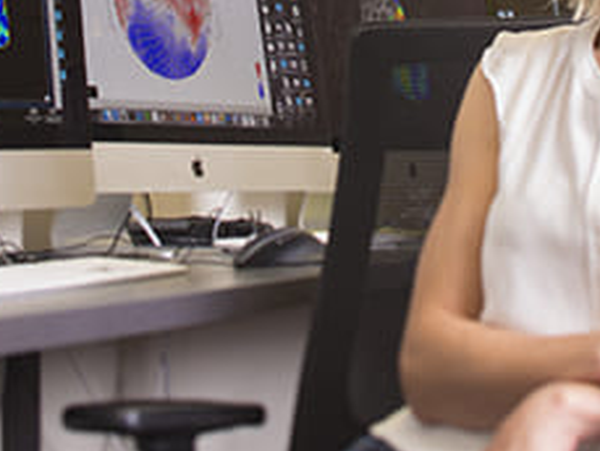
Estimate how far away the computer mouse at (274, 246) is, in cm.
192.7
